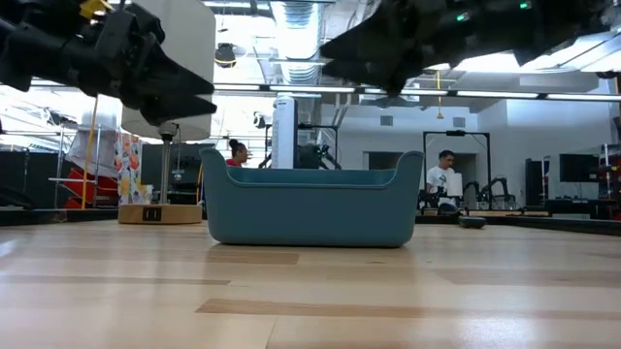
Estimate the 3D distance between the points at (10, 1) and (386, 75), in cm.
41.4
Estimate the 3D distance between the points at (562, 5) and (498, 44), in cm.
6.9
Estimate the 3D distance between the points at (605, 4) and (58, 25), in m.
0.578
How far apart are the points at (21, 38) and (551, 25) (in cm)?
53.7
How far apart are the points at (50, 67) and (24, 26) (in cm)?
4.8
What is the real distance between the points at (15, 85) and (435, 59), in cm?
44.6
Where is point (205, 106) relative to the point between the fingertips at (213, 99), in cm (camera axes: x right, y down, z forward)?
-1.9, 0.3, 2.4
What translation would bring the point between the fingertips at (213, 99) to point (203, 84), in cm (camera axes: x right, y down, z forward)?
-0.1, -0.8, -3.5
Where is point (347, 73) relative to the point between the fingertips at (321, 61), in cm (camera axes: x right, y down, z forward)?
3.0, 0.6, 2.0
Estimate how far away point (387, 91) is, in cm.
38.7
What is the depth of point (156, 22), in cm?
38.1
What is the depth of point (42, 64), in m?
0.334
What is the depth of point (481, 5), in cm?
29.8
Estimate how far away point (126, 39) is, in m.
0.288
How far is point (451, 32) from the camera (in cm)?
29.9
